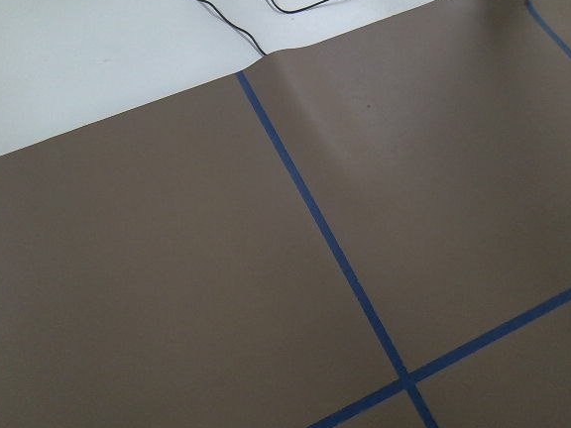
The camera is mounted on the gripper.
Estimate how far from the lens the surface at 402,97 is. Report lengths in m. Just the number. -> 0.554
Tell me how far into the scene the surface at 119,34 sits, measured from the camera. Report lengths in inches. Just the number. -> 29.0
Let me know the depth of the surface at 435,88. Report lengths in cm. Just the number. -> 55.9
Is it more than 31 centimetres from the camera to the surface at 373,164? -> Yes
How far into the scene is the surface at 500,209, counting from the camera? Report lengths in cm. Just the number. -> 49.2
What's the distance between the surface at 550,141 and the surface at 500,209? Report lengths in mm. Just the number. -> 115
